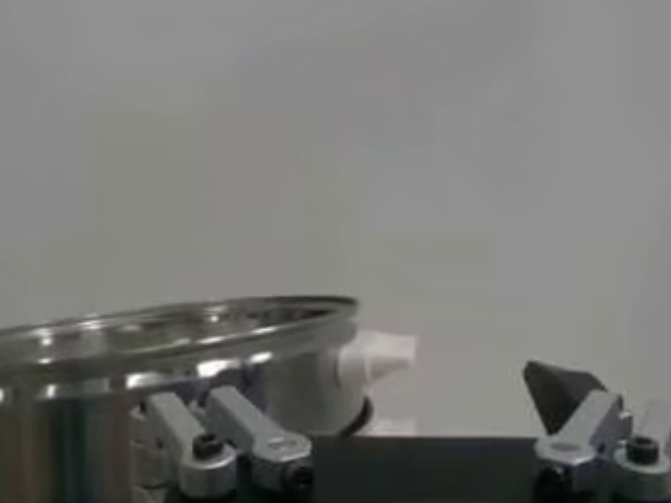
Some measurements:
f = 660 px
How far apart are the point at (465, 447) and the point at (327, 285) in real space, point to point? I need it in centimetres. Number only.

53.8

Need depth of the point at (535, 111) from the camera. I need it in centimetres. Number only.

65.3

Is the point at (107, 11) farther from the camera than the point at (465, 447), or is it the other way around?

point at (107, 11)

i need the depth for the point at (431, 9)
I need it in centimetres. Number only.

65.0

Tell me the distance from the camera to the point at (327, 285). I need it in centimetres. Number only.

69.9

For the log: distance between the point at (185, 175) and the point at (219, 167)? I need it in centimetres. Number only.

3.9

